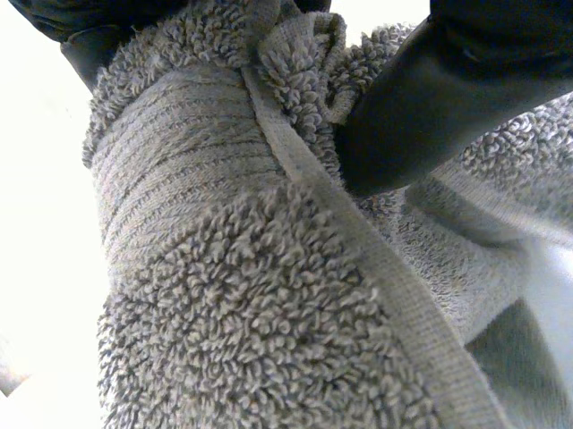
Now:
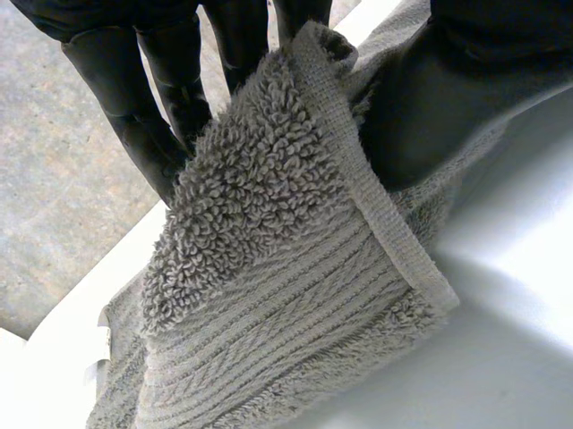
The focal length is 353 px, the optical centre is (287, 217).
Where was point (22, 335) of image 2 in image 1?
[5, 392]
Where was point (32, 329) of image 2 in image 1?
[15, 384]
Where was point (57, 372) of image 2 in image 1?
out of view
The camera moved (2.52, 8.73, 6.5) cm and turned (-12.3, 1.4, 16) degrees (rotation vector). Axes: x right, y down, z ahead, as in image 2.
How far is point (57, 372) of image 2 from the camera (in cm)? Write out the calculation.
Same point in image 1: out of view, so can't triangulate
Estimated depth ≈ 42.5 cm
